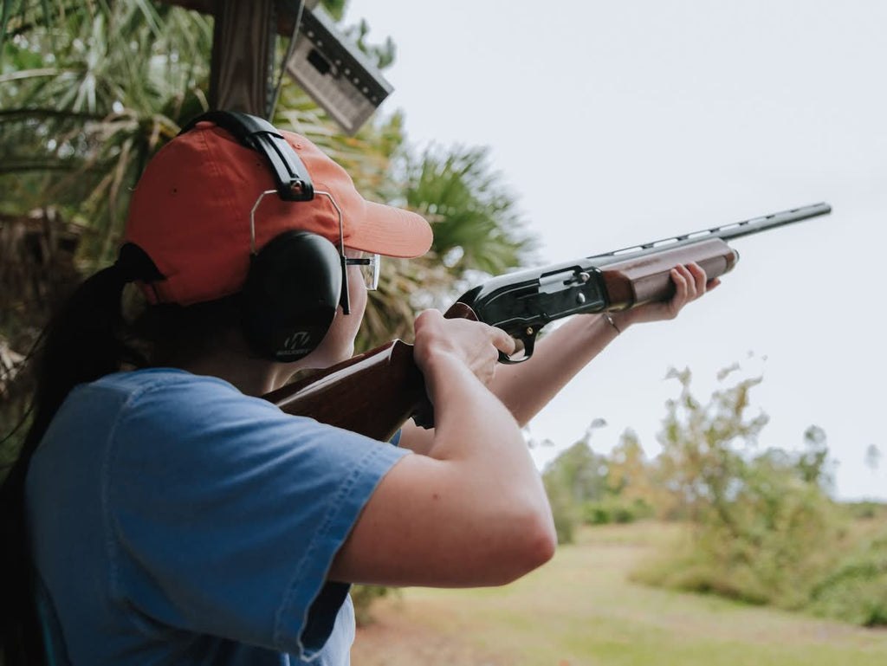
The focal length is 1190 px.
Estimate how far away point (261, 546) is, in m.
0.828
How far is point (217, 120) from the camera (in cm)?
102.5
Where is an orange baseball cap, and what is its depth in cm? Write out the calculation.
Pixel: (222, 204)
Edges: (128, 215), (418, 215)
Size in the image = 418 - 128 = 290 px
Real size: about 24.3 cm
Depth = focal length * real size / size in the image = 1190 * 24.3 / 290 = 99.7 cm
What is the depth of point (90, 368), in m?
1.022
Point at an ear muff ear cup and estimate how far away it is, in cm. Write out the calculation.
Pixel: (291, 295)
Edges: (270, 359), (310, 233)
Size in the image = sqrt((310 - 270)^2 + (359 - 233)^2) = 132 px
Real size: about 11.0 cm
Depth = focal length * real size / size in the image = 1190 * 11.0 / 132 = 99.2 cm
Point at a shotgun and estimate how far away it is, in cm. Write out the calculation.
Pixel: (515, 319)
Edges: (289, 411), (821, 203)
Size in the image = sqrt((821 - 289)^2 + (411 - 203)^2) = 571 px
Real size: about 65.5 cm
Depth = focal length * real size / size in the image = 1190 * 65.5 / 571 = 136.5 cm
